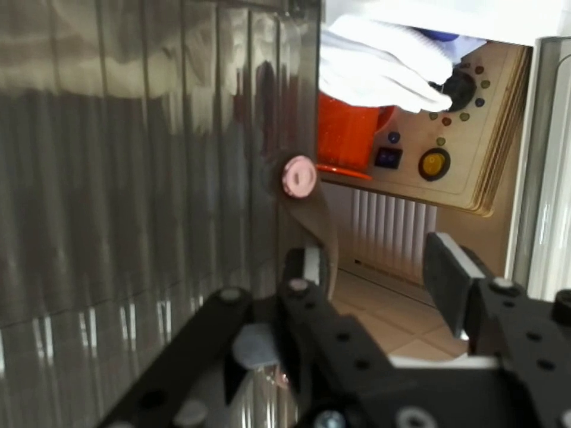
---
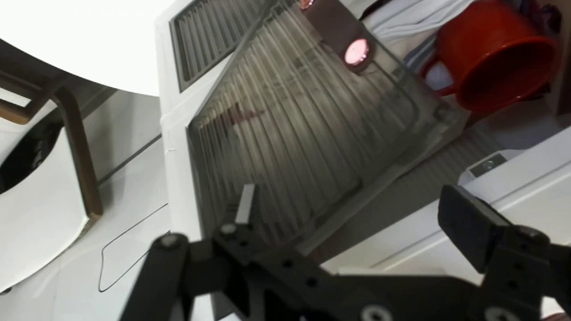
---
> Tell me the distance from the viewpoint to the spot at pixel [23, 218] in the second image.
around 1046 mm
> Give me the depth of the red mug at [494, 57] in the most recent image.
around 335 mm
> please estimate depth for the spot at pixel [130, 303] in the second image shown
around 84 mm
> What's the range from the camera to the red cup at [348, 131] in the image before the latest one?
around 287 mm
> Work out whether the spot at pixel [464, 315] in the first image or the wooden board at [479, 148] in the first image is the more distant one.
the wooden board at [479, 148] in the first image
